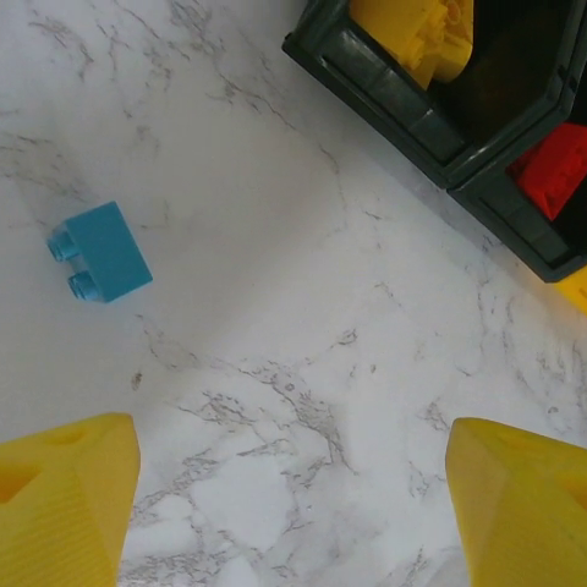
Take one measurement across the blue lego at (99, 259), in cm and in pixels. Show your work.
Real size ≈ 3.0 cm
Edges: (77, 215), (118, 296)
Size in pixels = sqrt((118 - 77)^2 + (296 - 215)^2) = 91 px
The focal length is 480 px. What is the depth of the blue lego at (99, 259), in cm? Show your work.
Depth = focal length * real size / size in pixels = 480 * 3.0 / 91 = 15.8 cm
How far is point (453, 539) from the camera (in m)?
0.319
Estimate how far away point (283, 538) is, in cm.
24.5
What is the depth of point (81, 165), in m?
0.190
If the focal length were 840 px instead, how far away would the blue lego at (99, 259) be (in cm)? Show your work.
Depth = focal length * real size / size in pixels = 840 * 3.0 / 91 = 27.7 cm
